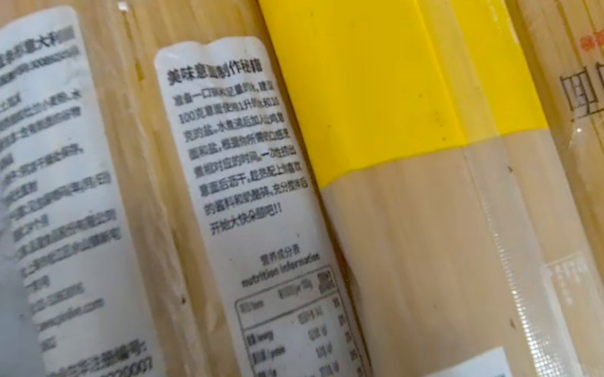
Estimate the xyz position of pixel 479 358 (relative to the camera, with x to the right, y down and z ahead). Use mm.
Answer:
(45, 40, 134)

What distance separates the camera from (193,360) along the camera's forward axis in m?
0.13

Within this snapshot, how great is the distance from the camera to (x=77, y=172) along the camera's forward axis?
0.13 m

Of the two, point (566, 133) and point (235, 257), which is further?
point (566, 133)

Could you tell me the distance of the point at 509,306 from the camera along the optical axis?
0.14 meters

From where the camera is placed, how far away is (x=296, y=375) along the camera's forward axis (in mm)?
136

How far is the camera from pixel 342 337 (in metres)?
0.14

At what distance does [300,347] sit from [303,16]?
0.08m

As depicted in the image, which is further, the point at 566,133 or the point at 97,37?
the point at 566,133

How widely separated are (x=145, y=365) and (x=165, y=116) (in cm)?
5.7

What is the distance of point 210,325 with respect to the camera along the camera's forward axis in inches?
5.23

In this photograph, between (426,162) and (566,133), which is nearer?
(426,162)

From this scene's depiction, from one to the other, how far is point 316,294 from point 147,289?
0.140 feet

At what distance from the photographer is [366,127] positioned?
142 mm

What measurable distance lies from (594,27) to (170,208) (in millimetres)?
138

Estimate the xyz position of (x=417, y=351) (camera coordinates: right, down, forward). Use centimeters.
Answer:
(2.9, 3.8, 13.5)

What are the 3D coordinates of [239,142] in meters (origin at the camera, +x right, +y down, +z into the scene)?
(-0.016, -0.012, 0.140)

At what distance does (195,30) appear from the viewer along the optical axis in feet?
0.47

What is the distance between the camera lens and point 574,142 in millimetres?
161
